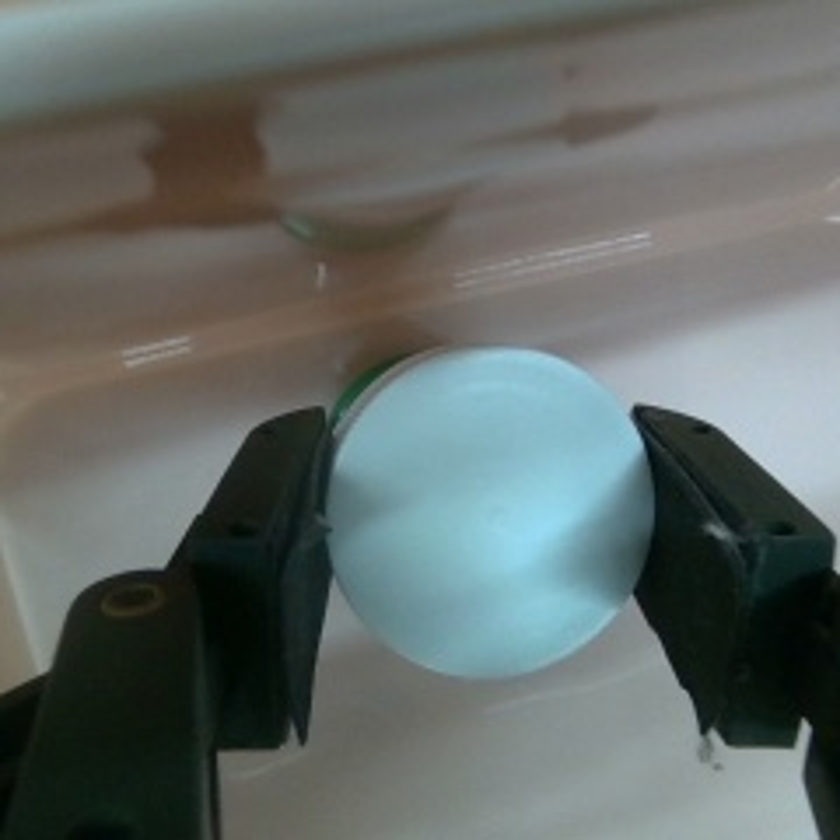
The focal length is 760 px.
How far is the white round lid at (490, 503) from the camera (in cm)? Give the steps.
Physical span ≈ 4.0 cm
Opposite edges: (490, 348), (490, 677)
Span in the image = 677 - 348 = 329 px
Depth = focal length * physical span / span in the image = 760 * 4.0 / 329 = 9.2 cm
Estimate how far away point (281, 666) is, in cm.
7.5
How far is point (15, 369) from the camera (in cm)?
13.6
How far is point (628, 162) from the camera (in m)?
0.143
